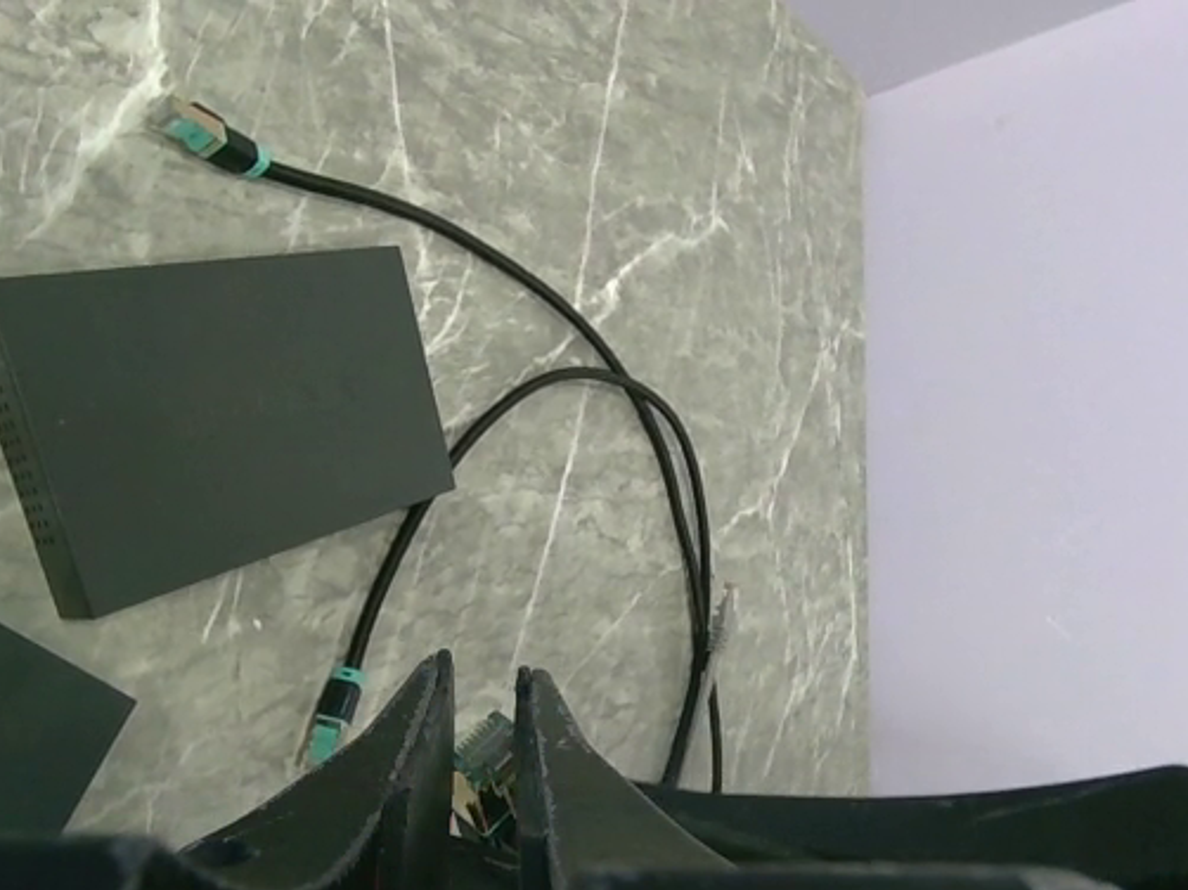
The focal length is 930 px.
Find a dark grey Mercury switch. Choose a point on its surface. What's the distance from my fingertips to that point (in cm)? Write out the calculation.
Where the fingertips would meet: at (490, 684), depth ≈ 14.9 cm
Dark grey Mercury switch: at (207, 415), depth ≈ 30.1 cm
Forward = object depth - fingertip depth = 30.1 - 14.9 = 15.2 cm
Right of the fingertips ≈ -9.8 cm
Down from the fingertips ≈ -6.9 cm
Distance = √(forward² + right² + down²) = √(15.2² + (-9.8)² + (-6.9)²) = 19.4 cm
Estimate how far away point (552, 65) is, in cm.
47.6
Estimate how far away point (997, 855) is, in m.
0.14
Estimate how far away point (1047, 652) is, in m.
0.71
